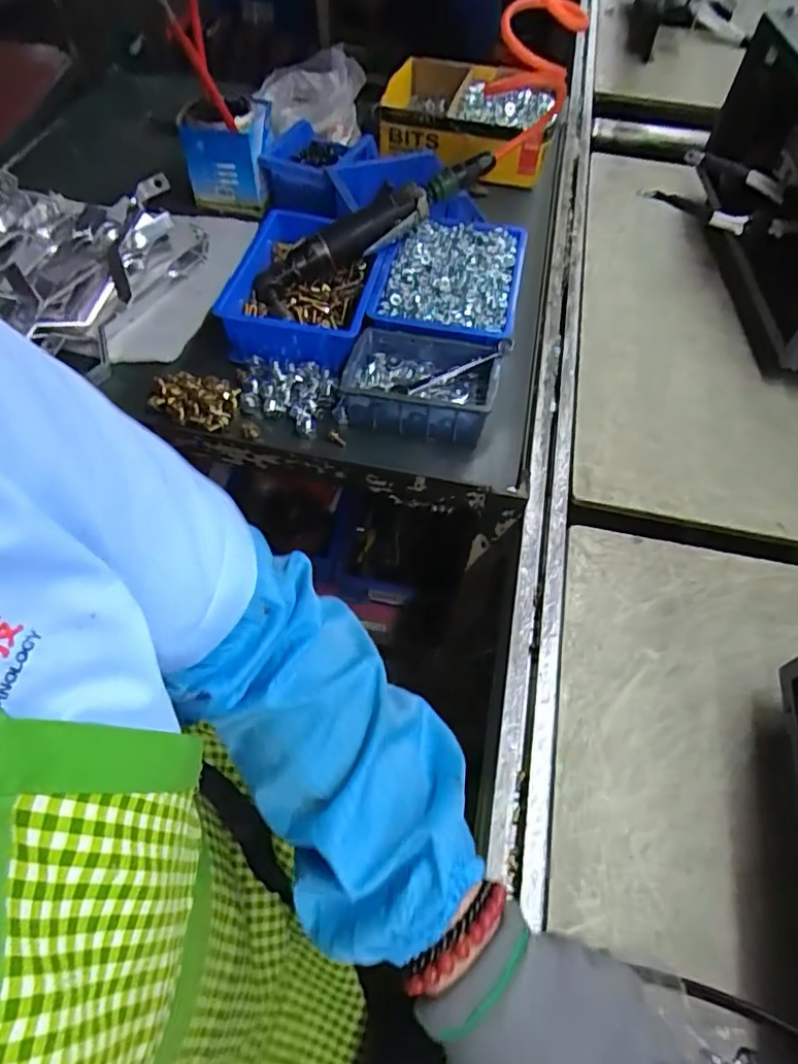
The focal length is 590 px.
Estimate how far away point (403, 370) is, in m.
0.558
